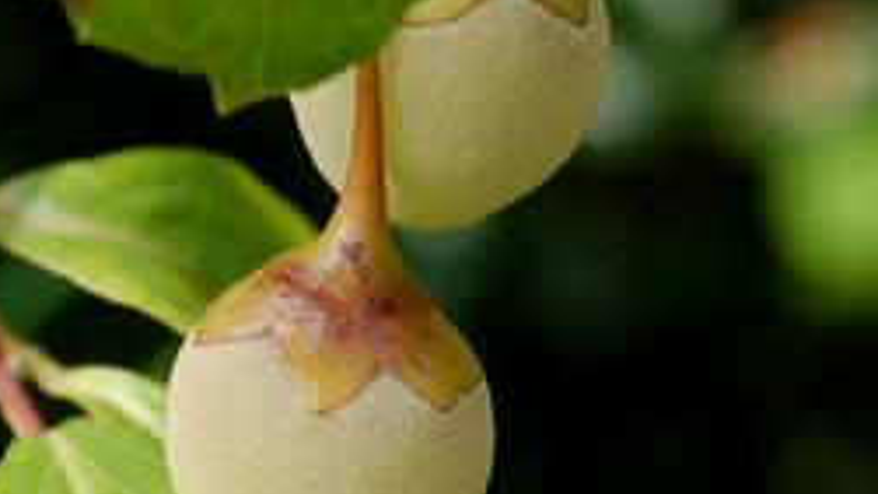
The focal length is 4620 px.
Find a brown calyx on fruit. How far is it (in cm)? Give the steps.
Pixel: (351, 296)
Endpoints: (358, 68), (358, 394)
Apparent span = 394 − 68 = 326 px
Actual span ≈ 1.1 cm
Distance = focal length × actual span / apparent span = 4620 × 1.1 / 326 = 15.6 cm
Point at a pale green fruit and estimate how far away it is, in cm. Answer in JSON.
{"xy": [330, 432], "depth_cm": 16.0}
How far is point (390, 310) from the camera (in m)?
0.162
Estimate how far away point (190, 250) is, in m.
0.190
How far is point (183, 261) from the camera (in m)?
0.189
